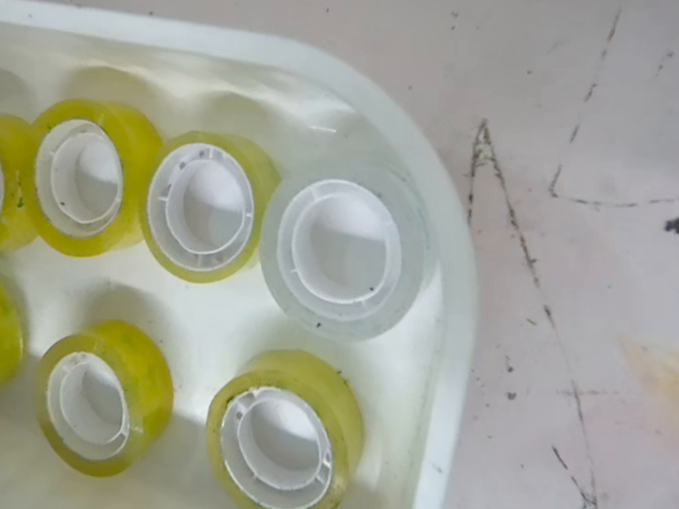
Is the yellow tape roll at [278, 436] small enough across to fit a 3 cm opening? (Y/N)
N.
